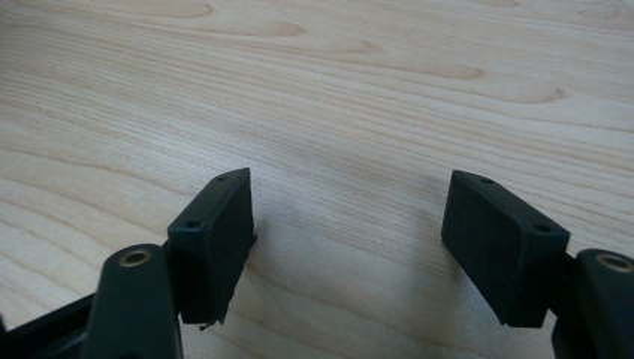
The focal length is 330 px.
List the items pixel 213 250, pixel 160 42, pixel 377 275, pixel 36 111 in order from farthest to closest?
1. pixel 160 42
2. pixel 36 111
3. pixel 377 275
4. pixel 213 250

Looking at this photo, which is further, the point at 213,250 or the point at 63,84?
the point at 63,84

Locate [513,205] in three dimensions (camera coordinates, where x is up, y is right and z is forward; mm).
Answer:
(-6, 44, 72)

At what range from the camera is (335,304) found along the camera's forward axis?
0.096 m

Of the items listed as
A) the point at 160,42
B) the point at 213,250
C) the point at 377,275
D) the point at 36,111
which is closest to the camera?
the point at 213,250

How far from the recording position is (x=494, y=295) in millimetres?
72

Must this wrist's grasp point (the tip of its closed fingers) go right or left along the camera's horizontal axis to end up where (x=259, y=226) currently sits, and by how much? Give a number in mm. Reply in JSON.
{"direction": "left", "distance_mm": 28}

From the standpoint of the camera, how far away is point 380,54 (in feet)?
0.484

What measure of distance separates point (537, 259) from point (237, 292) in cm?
7.8

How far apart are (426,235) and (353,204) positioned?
26 mm

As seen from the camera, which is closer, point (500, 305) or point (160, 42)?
point (500, 305)

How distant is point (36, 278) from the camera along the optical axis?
0.326 feet

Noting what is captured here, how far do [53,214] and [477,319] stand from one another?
140mm

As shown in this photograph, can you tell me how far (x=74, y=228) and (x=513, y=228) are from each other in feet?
0.421

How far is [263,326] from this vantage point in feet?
0.304

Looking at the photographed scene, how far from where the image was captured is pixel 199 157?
12.1 cm

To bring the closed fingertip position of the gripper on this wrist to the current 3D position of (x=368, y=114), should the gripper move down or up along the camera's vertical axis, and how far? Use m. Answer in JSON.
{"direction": "up", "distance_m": 0.033}

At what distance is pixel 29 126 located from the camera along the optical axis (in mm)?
129

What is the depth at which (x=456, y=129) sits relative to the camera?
12.7cm

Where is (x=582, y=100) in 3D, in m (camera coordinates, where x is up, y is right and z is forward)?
(0.032, 0.110, 0.133)

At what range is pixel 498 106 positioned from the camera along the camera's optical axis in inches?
5.20

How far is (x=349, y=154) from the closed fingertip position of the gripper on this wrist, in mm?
18

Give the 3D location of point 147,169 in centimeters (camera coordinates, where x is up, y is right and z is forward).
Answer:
(0.3, -6.2, 11.8)

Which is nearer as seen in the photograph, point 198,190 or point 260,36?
point 198,190

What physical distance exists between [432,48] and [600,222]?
0.311ft

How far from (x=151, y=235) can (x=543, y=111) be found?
155 millimetres

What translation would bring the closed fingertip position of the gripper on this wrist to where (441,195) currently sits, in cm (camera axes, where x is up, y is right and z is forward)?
(0.1, 3.5, 0.1)
